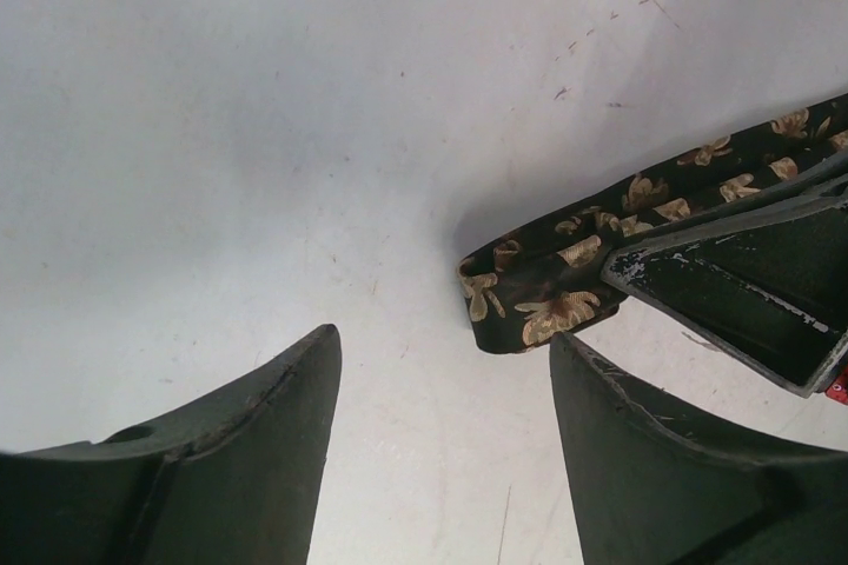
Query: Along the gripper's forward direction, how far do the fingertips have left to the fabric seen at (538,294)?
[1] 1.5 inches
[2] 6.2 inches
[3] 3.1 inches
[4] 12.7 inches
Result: 1
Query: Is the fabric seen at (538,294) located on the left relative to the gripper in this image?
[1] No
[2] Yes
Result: 1
